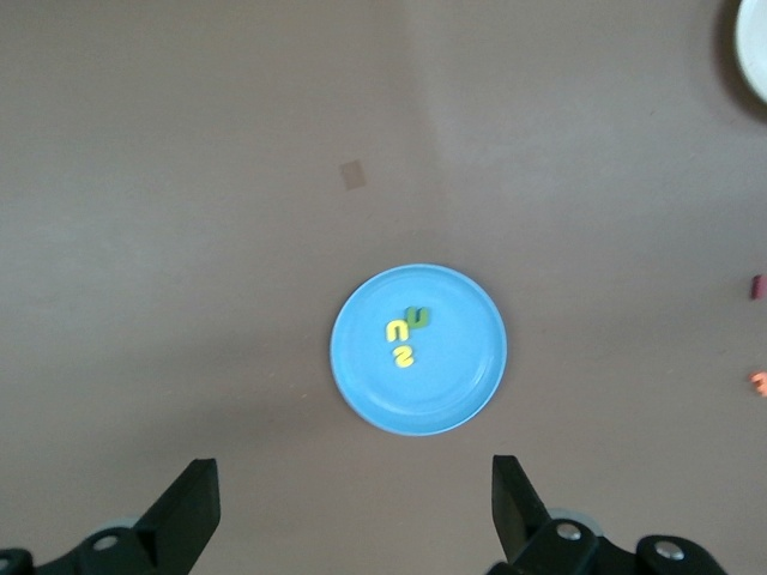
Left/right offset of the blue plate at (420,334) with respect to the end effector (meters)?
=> right: 0.048
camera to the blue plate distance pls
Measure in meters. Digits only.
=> 0.544
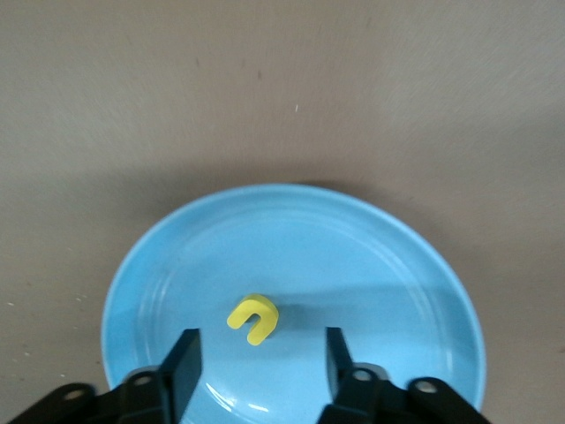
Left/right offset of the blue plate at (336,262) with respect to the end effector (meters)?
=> right: 0.037
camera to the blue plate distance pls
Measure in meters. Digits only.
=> 0.178
